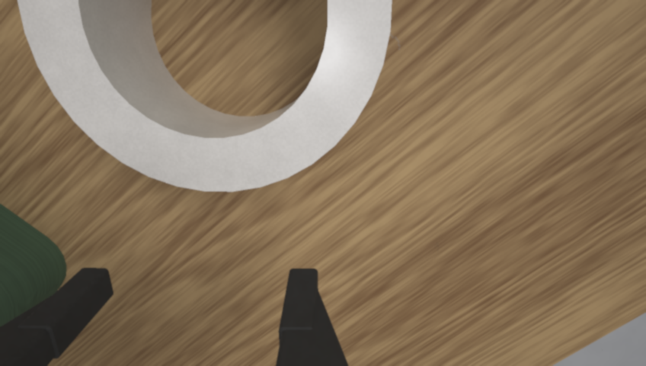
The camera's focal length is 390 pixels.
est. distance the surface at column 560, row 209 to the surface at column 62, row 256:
24.8 cm
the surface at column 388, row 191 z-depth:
18.4 cm
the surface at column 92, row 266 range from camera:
20.3 cm
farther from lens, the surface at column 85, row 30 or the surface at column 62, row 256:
the surface at column 62, row 256
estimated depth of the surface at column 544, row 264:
19.2 cm
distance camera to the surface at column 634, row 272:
19.2 cm
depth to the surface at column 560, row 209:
18.3 cm
